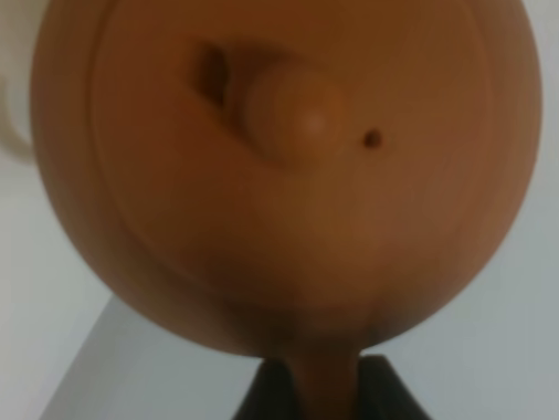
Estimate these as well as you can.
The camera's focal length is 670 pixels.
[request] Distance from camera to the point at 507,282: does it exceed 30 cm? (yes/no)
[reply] yes
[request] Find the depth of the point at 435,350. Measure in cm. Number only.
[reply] 39
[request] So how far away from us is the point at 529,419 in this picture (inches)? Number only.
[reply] 16
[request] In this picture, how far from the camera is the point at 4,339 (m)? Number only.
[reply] 0.32
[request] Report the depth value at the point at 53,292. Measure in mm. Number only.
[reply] 339
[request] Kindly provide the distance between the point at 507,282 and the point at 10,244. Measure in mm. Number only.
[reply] 263
